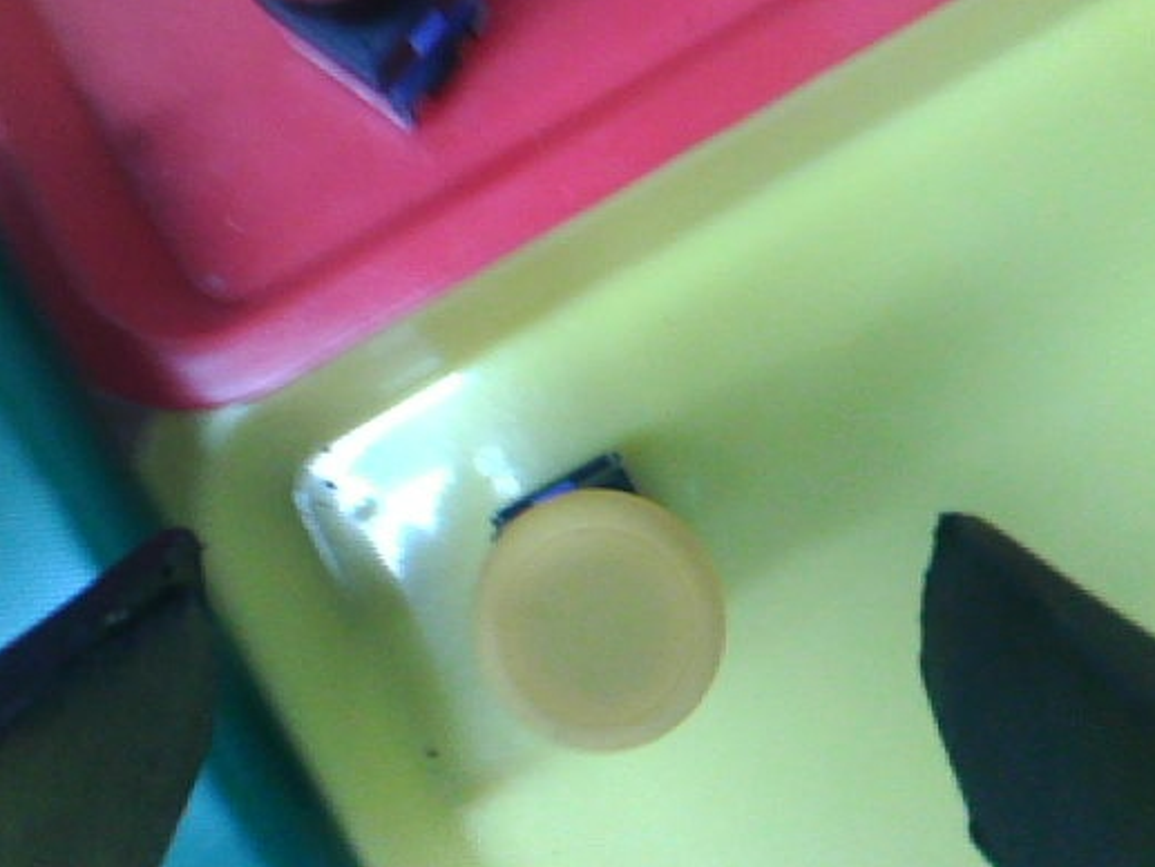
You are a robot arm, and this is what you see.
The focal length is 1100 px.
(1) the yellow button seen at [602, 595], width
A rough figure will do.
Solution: 0.04 m, roughly.
